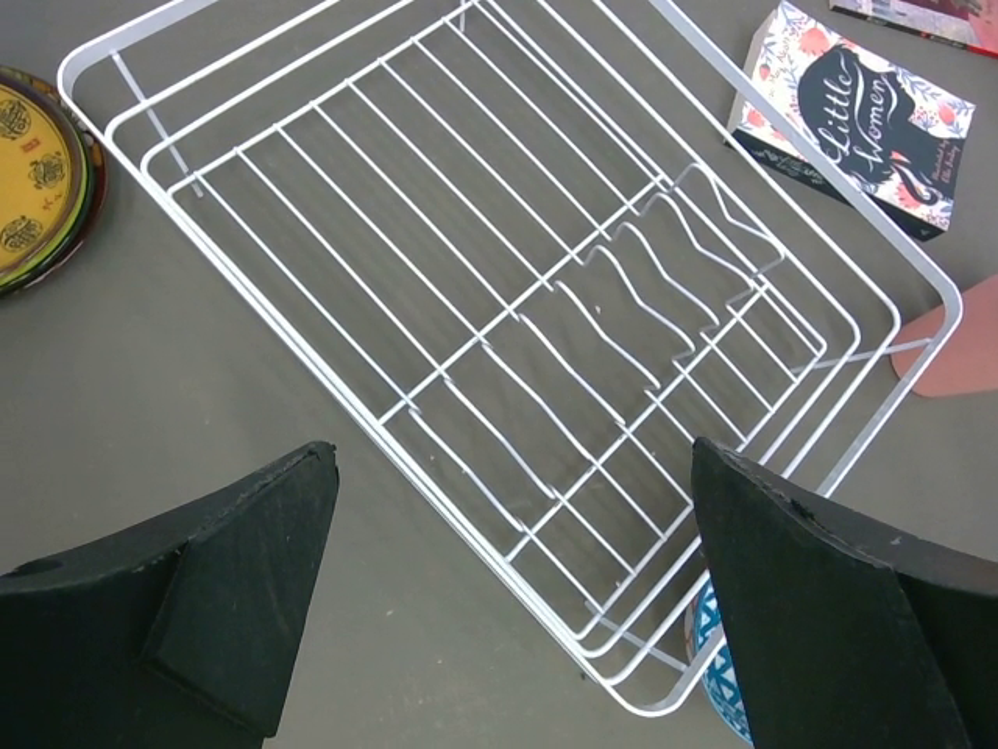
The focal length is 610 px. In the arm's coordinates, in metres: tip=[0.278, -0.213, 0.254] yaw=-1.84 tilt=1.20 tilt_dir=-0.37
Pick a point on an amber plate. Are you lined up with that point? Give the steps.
Amber plate: at (31, 173)
Spot straight below the gripper: (423, 525)
Gap right in the image: about -0.237 m
Gap up in the image: about 0.191 m
Image right, in the arm's axes = (cos(yaw), sin(yaw)) = (cos(-1.84), sin(-1.84)) = (-0.266, -0.964)
Image up, in the arm's axes = (-sin(yaw), cos(yaw)) = (0.964, -0.266)
Move = gap right * image right + gap up * image up = -0.237 * (-0.266, -0.964) + 0.191 * (0.964, -0.266) = (0.247, 0.178) m
New position = tip + move = (0.278, -0.213) + (0.247, 0.178) = (0.525, -0.035) m
Distance to move = sqrt(0.247^2 + 0.178^2) = 0.304 m
Lined up (within 0.02 m)? 0.304 >= 0.02, so no
